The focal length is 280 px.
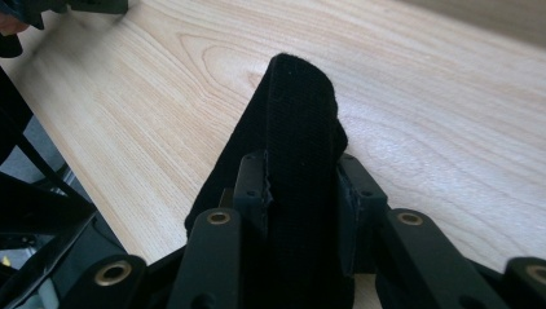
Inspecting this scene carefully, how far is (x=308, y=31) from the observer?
15.2 cm

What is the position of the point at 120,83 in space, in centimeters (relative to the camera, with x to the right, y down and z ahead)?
(-11.3, -5.3, 20.8)

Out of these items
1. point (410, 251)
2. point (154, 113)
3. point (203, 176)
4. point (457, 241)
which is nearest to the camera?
point (410, 251)

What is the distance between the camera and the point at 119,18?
22.9cm

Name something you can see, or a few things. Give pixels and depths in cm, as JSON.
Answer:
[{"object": "black folded cloth", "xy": [299, 141], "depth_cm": 8.4}]

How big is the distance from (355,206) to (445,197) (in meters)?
0.059

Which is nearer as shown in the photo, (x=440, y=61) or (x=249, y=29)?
(x=440, y=61)

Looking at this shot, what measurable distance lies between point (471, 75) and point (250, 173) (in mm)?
101

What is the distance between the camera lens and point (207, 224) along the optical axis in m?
0.066

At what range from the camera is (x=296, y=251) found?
0.082 metres

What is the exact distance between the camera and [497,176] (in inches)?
4.09

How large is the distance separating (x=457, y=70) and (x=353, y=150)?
0.054 meters

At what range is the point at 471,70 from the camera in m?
0.115

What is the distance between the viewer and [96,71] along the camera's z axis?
226 mm

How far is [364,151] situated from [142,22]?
0.639 ft

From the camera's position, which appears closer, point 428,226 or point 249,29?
point 428,226

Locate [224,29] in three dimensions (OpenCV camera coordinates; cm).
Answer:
(-3.1, -8.0, 17.8)

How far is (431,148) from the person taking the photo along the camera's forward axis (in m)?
0.115
